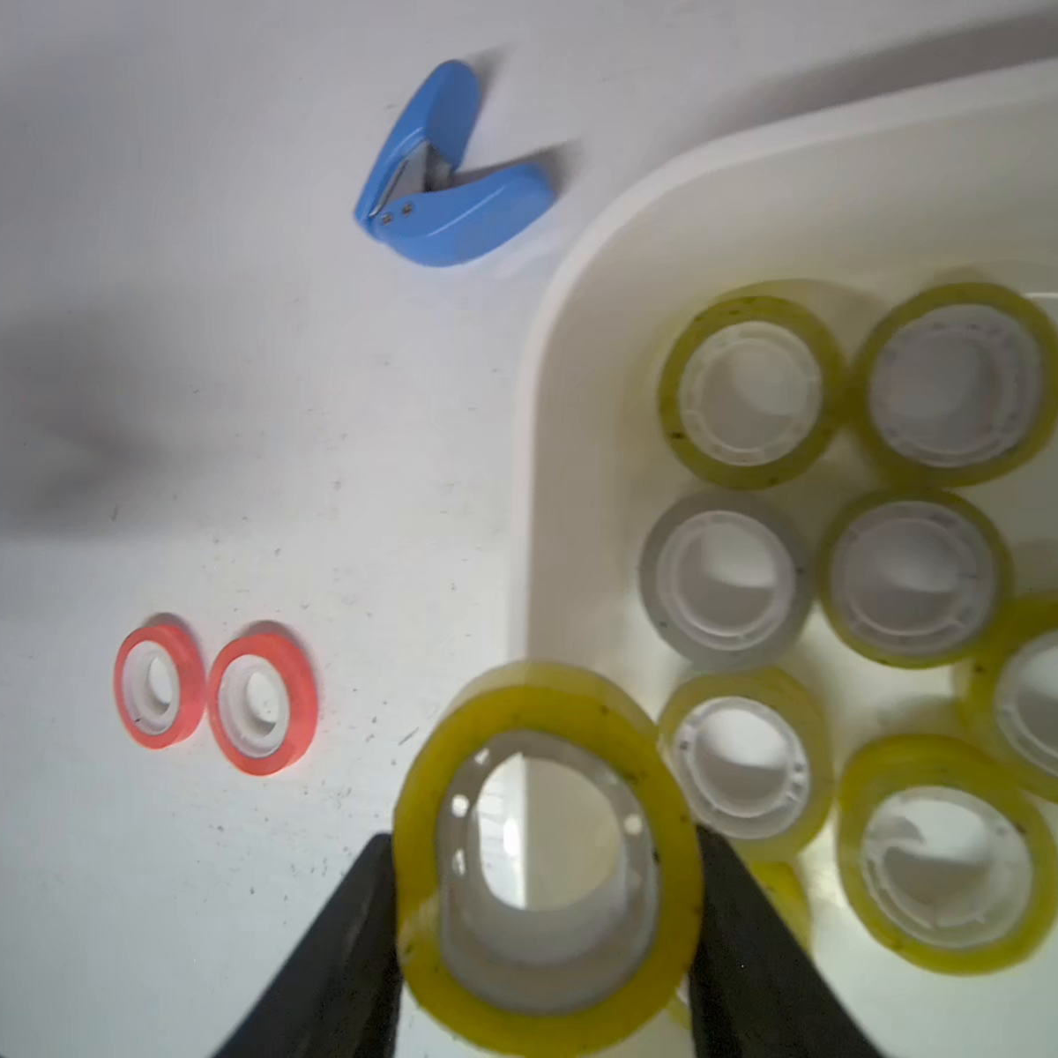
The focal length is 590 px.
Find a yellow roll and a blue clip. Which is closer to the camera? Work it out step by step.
Yellow roll: at (553, 711), depth ~ 7.6 cm
Blue clip: at (435, 222), depth ~ 19.2 cm
Depths: 7.6 < 19.2
Answer: yellow roll
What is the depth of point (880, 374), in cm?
14.9
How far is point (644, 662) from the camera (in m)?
0.189
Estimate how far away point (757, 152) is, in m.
0.116
